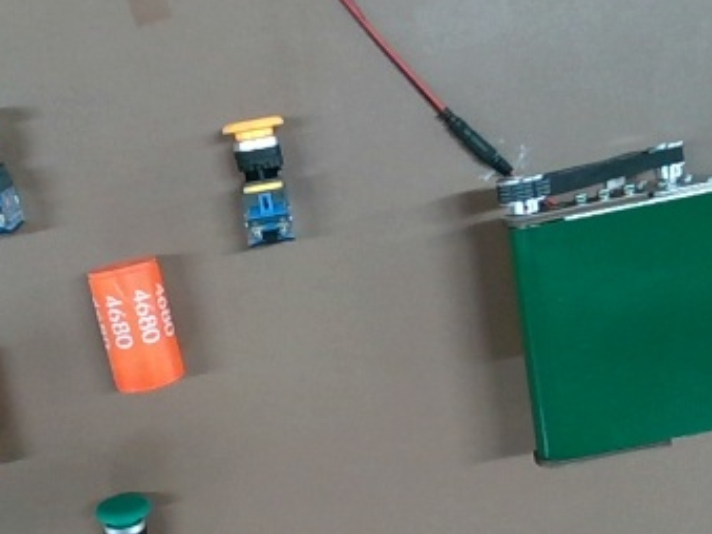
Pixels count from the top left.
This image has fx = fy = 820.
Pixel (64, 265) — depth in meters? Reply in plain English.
0.530 metres.
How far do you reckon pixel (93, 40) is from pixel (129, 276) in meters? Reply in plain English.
Roughly 0.152 metres in a straight line.
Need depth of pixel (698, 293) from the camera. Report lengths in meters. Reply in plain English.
Roughly 0.510 metres.
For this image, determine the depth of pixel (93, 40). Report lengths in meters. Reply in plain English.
About 0.511 metres.
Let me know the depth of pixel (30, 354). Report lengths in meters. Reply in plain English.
Estimated at 0.535 metres.
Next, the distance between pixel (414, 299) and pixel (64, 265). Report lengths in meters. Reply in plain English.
~0.238 metres
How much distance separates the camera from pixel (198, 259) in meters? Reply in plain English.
About 0.541 metres.
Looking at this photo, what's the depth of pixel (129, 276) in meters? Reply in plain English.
0.496 metres or so.
